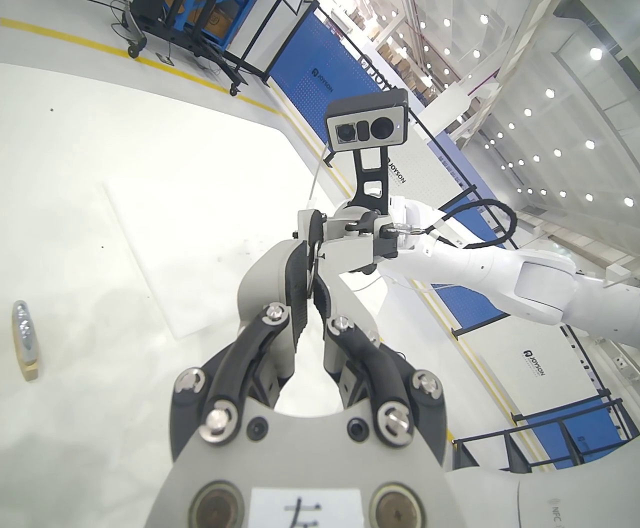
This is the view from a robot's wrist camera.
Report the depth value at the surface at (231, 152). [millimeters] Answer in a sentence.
The depth of the surface at (231, 152) is 468 mm.
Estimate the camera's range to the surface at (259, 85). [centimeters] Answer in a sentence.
The range from the camera to the surface at (259, 85) is 310.5 cm.
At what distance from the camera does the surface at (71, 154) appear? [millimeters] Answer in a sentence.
From the lens, the surface at (71, 154) is about 242 mm away.
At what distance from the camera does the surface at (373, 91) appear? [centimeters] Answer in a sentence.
The distance between the lens and the surface at (373, 91) is 275.7 cm.
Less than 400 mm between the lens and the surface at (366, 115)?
Yep
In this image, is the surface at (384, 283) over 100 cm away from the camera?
Nope
